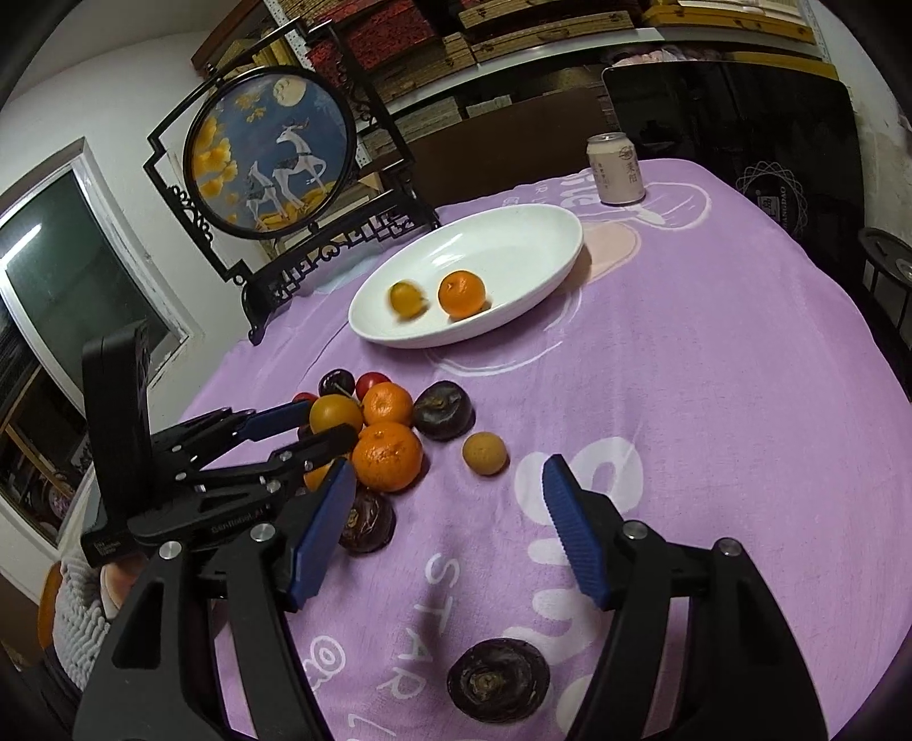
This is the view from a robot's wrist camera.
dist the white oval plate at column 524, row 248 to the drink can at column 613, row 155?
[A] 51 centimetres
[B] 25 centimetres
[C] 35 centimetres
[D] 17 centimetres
[D] 17 centimetres
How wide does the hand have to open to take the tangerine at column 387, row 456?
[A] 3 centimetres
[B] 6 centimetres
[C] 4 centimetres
[C] 4 centimetres
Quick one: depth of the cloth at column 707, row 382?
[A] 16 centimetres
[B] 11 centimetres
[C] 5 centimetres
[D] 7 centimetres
[A] 16 centimetres
